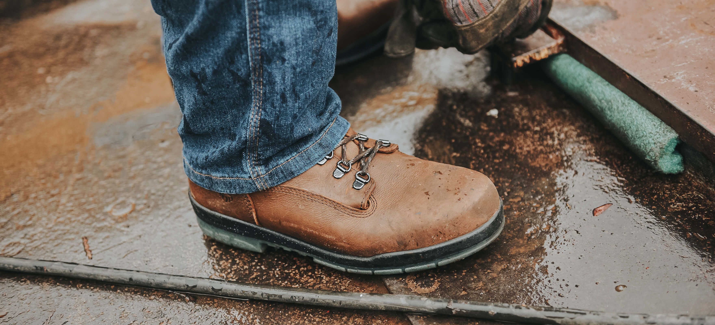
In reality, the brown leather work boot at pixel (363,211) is 12.9 cm wide.
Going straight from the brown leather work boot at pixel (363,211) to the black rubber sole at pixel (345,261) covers 5.5 cm.
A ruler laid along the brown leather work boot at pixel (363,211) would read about 28.8 cm.
